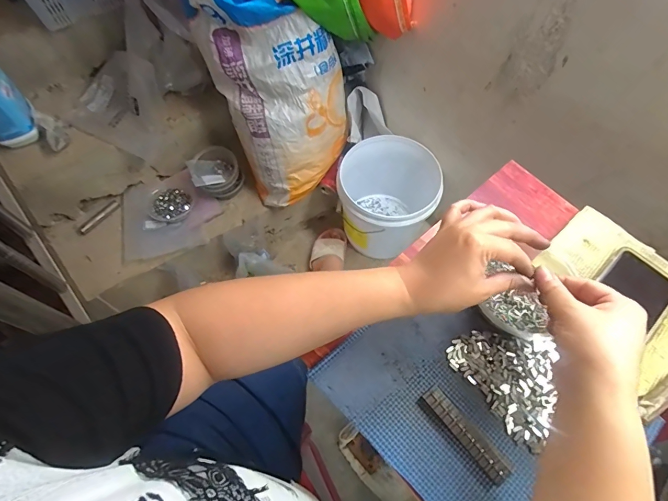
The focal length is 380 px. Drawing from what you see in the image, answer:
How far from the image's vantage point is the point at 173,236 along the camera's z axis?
1055 millimetres

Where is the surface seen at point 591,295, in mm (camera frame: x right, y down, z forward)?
(222, 39, 332)

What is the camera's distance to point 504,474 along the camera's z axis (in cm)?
35.2

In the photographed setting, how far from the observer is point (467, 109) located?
0.857 meters

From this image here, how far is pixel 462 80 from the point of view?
83.5 centimetres

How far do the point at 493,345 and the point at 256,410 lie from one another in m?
0.350

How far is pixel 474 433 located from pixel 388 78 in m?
0.960

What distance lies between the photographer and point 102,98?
1.058 metres

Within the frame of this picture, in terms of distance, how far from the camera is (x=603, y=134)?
0.619 meters

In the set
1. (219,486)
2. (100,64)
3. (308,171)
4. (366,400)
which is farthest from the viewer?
(100,64)

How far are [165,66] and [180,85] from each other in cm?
5.4

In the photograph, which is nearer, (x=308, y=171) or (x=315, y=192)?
(x=308, y=171)

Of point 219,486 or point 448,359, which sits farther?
point 448,359

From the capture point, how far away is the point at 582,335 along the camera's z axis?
0.938 ft

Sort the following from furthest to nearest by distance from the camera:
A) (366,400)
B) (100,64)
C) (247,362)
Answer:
(100,64), (366,400), (247,362)

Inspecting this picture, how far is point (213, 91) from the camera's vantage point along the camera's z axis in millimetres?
1039

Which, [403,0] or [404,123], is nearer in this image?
[403,0]

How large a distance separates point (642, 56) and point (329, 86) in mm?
581

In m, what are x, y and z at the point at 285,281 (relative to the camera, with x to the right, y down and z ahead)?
(-0.044, 0.028, 0.351)

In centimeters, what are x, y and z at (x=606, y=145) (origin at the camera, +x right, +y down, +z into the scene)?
(44.2, -17.0, 62.3)

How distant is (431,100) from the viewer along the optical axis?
3.101ft

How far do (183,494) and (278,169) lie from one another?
83.5 cm

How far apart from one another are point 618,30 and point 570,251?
334mm
